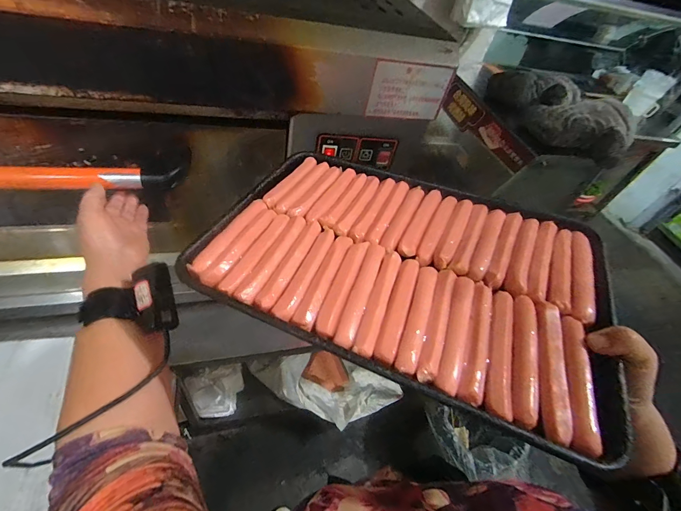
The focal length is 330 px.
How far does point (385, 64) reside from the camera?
1.507 feet

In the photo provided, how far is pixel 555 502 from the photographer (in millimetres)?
283

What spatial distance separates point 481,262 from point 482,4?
1.238m

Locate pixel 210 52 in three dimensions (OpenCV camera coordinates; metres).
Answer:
(-0.160, -0.250, 0.403)

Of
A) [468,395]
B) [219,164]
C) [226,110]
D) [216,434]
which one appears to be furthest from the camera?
[216,434]

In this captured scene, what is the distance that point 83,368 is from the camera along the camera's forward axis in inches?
11.88

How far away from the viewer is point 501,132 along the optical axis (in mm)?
727

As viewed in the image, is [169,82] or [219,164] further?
[219,164]

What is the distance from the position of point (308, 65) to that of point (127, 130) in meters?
0.284

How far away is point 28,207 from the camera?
592 millimetres

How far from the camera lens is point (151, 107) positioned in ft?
1.474

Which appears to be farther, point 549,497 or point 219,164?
point 219,164

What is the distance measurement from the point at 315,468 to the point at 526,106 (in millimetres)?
1359

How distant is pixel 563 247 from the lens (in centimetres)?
35.8

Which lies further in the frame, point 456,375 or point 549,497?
point 549,497

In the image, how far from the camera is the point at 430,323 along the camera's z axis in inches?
11.46

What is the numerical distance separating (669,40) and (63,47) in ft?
9.301

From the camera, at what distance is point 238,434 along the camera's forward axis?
47.96 inches

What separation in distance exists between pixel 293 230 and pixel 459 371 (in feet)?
0.687

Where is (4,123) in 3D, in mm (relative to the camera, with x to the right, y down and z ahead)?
(-446, -175, 434)

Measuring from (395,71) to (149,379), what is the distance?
0.493 metres

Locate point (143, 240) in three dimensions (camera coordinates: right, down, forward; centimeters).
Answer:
(-25.9, -2.0, 42.8)

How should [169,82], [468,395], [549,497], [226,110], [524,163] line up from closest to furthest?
[468,395]
[549,497]
[169,82]
[226,110]
[524,163]
